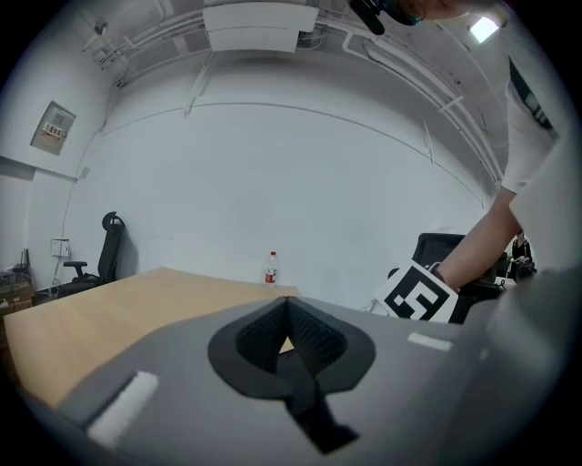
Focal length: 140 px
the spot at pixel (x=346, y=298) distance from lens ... 0.989m.
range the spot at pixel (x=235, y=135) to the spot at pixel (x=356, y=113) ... 1.158m.
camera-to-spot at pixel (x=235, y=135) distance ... 0.905m.
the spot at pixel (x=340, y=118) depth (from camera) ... 1.006m.
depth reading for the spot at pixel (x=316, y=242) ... 0.962m.
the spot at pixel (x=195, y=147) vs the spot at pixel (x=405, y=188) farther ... The spot at pixel (x=405, y=188).
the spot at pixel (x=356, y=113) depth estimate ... 1.028m.
